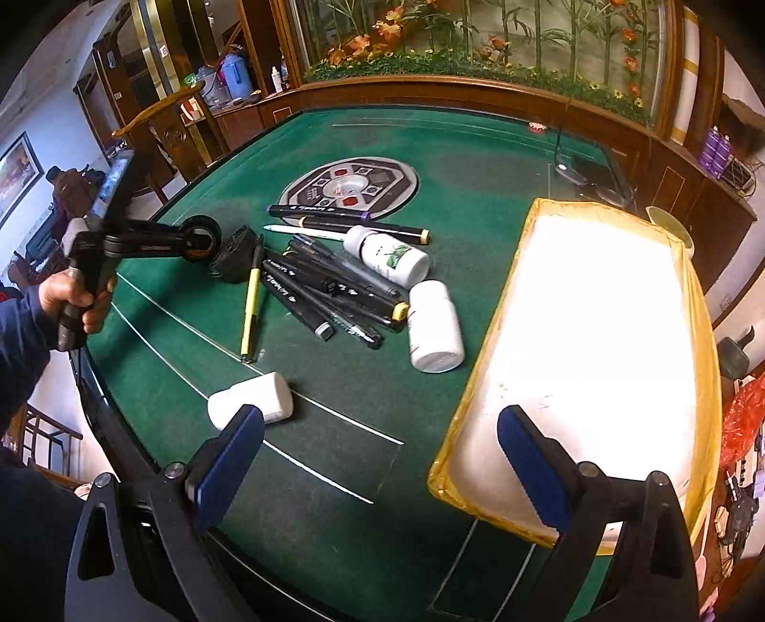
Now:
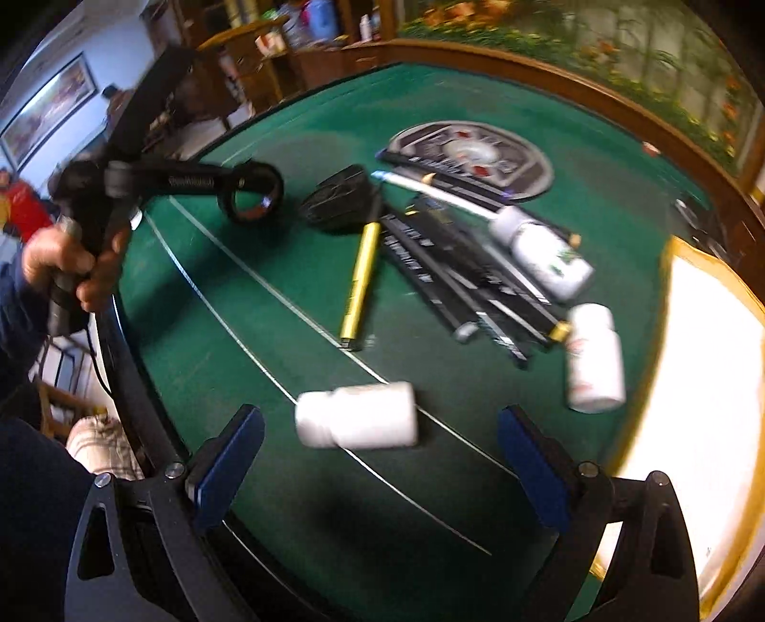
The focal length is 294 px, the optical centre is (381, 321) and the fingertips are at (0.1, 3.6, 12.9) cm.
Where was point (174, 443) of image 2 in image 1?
[144, 456]
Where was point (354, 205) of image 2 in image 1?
[241, 258]
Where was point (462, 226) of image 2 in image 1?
[326, 252]
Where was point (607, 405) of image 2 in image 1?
[448, 360]
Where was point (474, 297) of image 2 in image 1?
[328, 303]
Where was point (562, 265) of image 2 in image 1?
[396, 259]
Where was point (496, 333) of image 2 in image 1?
[347, 326]
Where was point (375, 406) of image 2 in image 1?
[253, 391]
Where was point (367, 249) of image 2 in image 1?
[252, 288]
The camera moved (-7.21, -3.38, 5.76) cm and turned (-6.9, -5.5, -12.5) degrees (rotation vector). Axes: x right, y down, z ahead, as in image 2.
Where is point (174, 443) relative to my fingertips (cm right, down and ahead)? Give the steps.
In image 1: (144, 456)
Lens distortion: large, but it mostly cancels out here
With the camera's turn undone = (144, 456) rotated by (6.9, 5.5, 12.5) degrees = (177, 363)
Disparity in y = 363 - 443 = -80 px
Pixels from centre = 363 - 321 = 42 px
Depth = (focal length * move down - pixels from centre * move ahead) / disparity = (294 * (-3.38) - 42 * 5.76) / (-80) = (-993.72 - 241.92) / (-80) = -1235.64 / (-80) = 15.4 cm
Right of the camera: about -14.3 cm
Down from the camera: about 8.4 cm
From the fingertips = (right, down, depth) - fingertips = (-14.3, 8.4, 15.4) - (0.1, 3.6, 12.9) = (-14.4, 4.8, 2.5) cm
Would the fingertips close on that exact spot? no
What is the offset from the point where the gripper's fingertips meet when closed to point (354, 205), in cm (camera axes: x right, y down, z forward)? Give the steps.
In image 1: (241, 258)
Lens distortion: too large to triangulate
Depth: about 20.2 cm
Right of the camera: about -2.0 cm
Down from the camera: about -8.5 cm
From the fingertips = (right, down, depth) - fingertips = (-2.0, -8.5, 20.2) - (0.1, 3.6, 12.9) = (-2.1, -12.1, 7.3) cm
Would the fingertips close on that exact spot? no
